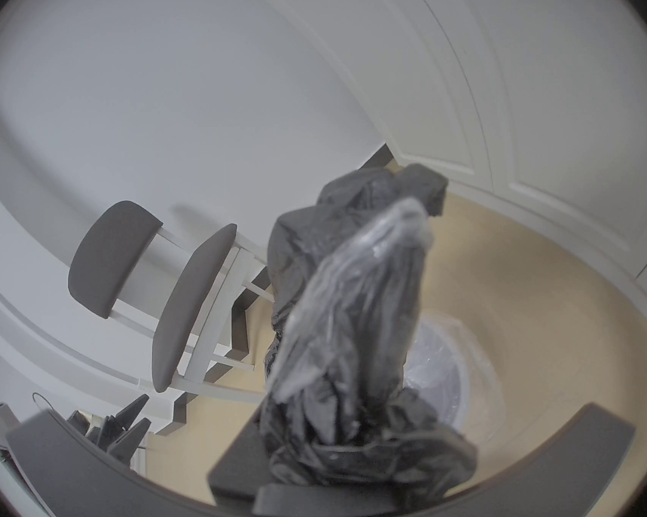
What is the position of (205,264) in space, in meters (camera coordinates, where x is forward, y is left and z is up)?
(0.368, 0.243, -0.012)

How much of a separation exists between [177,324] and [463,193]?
2.713 feet

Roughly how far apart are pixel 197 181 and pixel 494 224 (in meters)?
1.018

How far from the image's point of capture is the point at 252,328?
3.083ft

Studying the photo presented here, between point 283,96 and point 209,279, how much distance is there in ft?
2.316

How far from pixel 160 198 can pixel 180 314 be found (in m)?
0.600

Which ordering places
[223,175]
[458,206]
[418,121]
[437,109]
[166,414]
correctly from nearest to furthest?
[437,109]
[418,121]
[458,206]
[223,175]
[166,414]

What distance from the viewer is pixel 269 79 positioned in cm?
55.2

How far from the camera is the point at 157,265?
2.463ft

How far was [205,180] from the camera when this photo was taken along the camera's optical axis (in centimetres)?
67.3

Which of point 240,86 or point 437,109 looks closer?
point 437,109

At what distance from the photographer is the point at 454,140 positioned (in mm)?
379

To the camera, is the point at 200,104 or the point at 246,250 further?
the point at 200,104

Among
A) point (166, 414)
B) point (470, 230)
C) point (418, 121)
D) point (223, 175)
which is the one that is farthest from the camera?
point (166, 414)

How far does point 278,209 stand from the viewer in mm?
847

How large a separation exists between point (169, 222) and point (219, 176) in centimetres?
29.9

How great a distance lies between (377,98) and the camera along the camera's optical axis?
461mm

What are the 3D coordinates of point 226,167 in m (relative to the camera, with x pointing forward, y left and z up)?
(0.678, 0.379, 0.354)

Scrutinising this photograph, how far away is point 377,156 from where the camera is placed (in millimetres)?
867

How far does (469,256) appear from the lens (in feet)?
1.515

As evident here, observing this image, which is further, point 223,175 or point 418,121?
point 223,175

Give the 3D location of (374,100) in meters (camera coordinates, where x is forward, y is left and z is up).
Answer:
(0.479, -0.154, 0.467)

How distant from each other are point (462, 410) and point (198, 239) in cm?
97.9
